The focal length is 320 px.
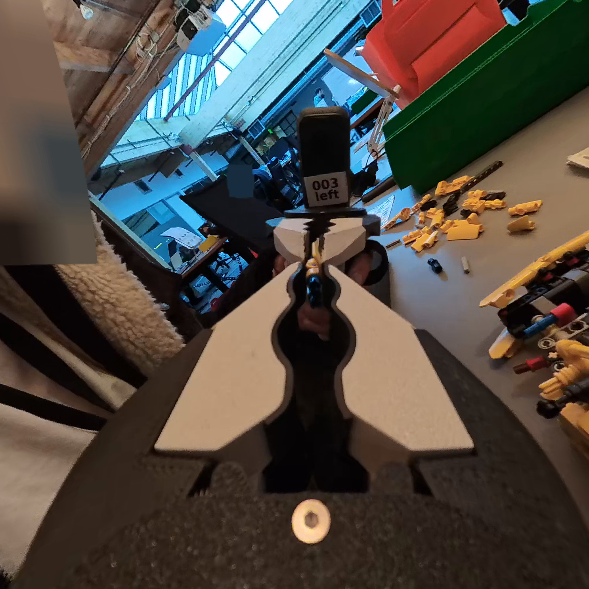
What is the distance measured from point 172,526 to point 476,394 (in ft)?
0.217

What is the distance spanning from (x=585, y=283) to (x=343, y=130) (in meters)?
0.204

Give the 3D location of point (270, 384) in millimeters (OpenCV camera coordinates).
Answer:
(-6, 22, 78)

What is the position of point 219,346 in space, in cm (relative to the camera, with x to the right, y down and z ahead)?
(-2.0, 1.5, 9.0)

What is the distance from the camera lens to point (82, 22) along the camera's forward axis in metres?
3.784

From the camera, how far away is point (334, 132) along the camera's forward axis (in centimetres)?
26.9

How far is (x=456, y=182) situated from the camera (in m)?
0.426

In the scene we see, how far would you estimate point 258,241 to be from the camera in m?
1.201

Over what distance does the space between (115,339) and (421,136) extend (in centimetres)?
45.7

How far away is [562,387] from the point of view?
123 mm

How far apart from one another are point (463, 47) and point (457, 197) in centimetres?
70.4

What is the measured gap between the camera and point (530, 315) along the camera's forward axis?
0.187m

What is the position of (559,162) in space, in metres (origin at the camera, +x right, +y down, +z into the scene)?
(0.272, -0.135, 0.309)

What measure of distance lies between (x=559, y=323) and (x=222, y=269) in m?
4.784

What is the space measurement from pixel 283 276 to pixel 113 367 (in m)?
0.221

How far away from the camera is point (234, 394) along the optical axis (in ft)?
0.249

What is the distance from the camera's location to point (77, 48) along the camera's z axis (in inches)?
156.01

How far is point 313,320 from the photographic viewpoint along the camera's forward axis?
28.1cm
